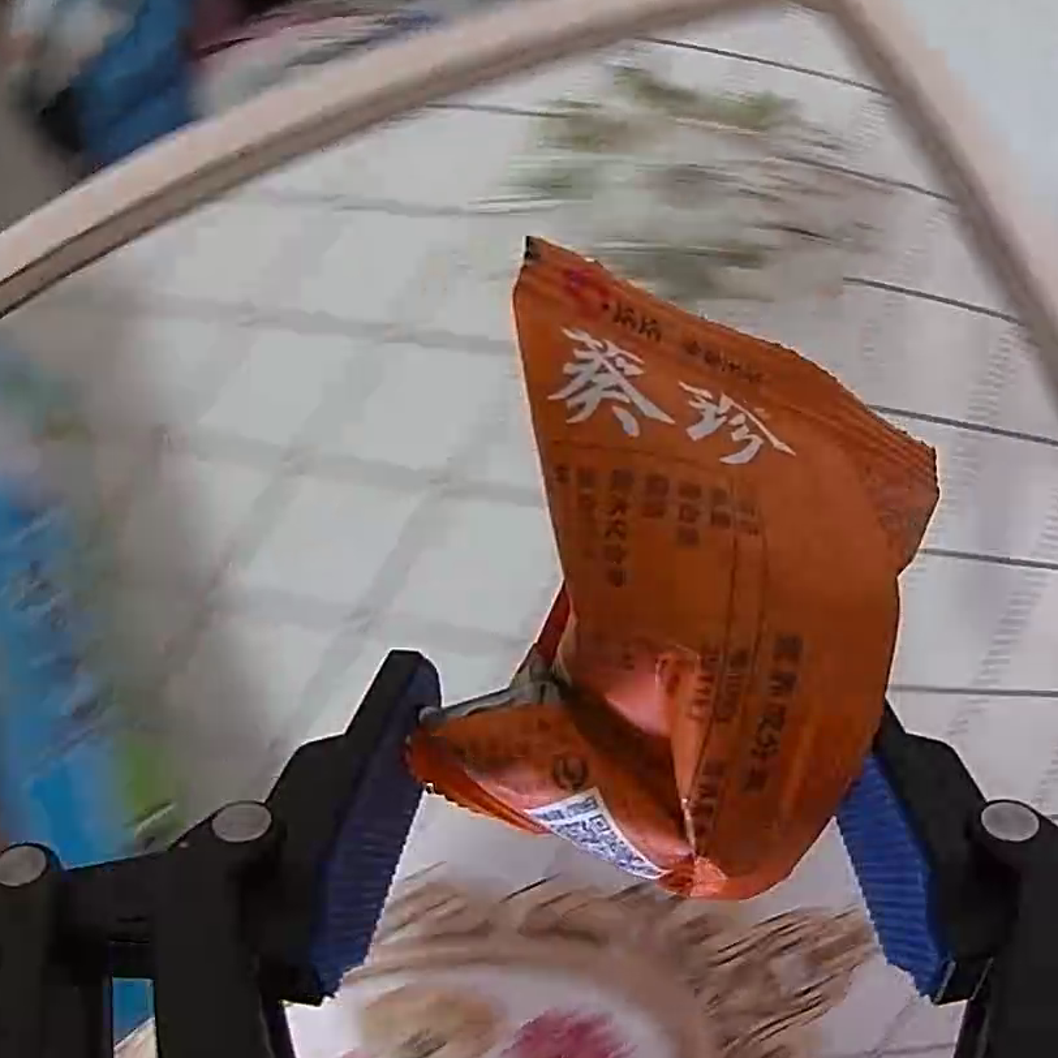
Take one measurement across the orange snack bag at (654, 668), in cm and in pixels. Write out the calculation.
Real size ≈ 7.5 cm
Endpoints: (606, 857), (740, 333)
Size in the image = sqrt((740 - 606)^2 + (857 - 333)^2) = 541 px
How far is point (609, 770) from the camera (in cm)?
9.8
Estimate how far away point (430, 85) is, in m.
0.33
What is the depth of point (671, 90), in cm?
34.5
